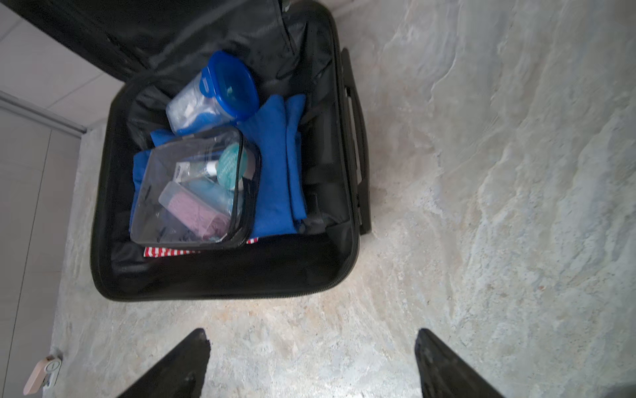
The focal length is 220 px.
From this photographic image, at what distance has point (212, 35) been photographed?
1.030ft

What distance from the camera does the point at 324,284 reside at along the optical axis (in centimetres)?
21.2

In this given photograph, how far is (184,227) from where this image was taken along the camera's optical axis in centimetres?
29.0

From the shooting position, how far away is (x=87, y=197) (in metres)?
0.590

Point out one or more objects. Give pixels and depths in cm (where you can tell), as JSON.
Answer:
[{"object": "bare marble table", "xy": [482, 172], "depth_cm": 26.6}, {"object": "blue-lidded container", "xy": [213, 96], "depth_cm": 29.7}, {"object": "clear pouch", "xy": [196, 193]}, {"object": "red-and-white striped cloth", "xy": [162, 251]}, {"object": "luggage", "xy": [220, 275]}]

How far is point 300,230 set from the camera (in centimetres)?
30.5

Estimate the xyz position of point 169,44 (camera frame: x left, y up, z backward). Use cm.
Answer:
(21.4, 25.0, -35.0)

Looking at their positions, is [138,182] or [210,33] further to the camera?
[138,182]

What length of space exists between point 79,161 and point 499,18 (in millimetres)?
970

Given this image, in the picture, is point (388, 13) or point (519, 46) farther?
point (388, 13)

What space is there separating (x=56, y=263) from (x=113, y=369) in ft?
1.254

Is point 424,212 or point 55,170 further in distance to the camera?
point 55,170

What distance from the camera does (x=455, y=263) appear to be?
26.2 cm

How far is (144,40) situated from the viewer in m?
0.348

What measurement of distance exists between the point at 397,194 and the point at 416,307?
132mm

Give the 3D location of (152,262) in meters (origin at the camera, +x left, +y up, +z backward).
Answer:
(0.244, -0.070, -0.354)

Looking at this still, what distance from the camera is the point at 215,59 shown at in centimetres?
29.9

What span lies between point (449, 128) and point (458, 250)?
146 millimetres
